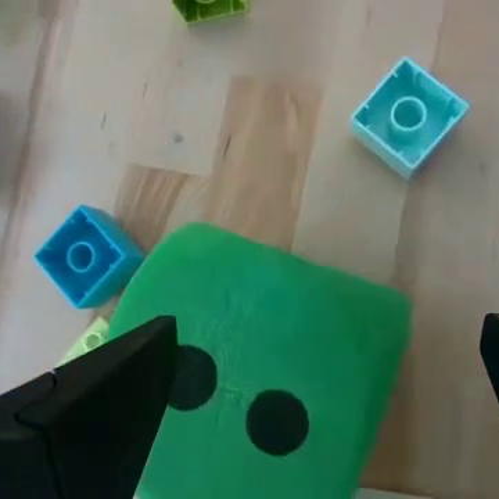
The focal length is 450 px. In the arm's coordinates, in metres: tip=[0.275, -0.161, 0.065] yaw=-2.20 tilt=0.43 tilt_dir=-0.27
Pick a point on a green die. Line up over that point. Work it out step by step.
Green die: pixel (294, 331)
Where the gripper would land: (333, 330)
Error right in the image: about -0.011 m
Error up in the image: about 0.000 m
Image right, in the arm's axes = (cos(yaw), sin(yaw)) = (cos(-2.20), sin(-2.20)) = (-0.589, -0.808)
Image up, in the arm's axes = (-sin(yaw), cos(yaw)) = (0.808, -0.589)
Move = error right * image right + error up * image up = -0.011 * (-0.589, -0.808) + 0.000 * (0.808, -0.589) = (0.006, 0.009) m
Target = tip + move = (0.275, -0.161) + (0.006, 0.009) = (0.281, -0.152) m
Length of the move = sqrt(0.006^2 + 0.009^2) = 0.011 m
Already lined up (within 0.02 m)? 0.011 < 0.02, so yes
